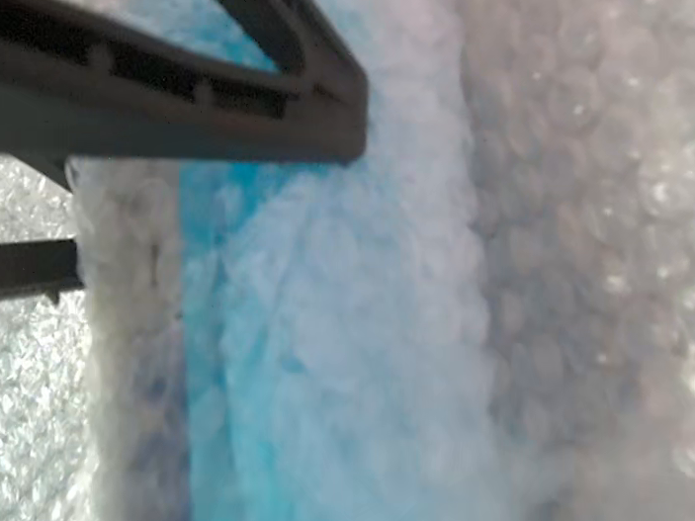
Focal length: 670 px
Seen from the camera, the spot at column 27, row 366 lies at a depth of 0.215 m.
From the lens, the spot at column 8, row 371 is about 0.221 m away.
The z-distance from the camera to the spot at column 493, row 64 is 0.141 m.
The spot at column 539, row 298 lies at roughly 0.130 m from the camera.
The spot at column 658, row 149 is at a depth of 0.123 m.
